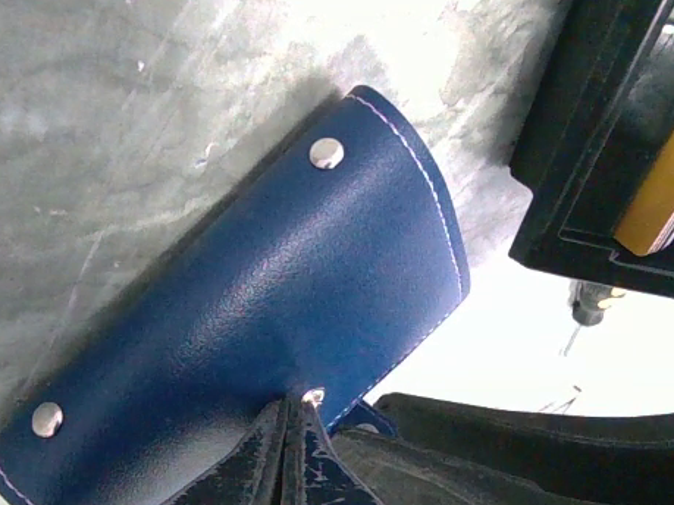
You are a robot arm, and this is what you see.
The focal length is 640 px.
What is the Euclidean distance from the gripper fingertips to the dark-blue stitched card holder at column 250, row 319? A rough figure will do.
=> 3 centimeters
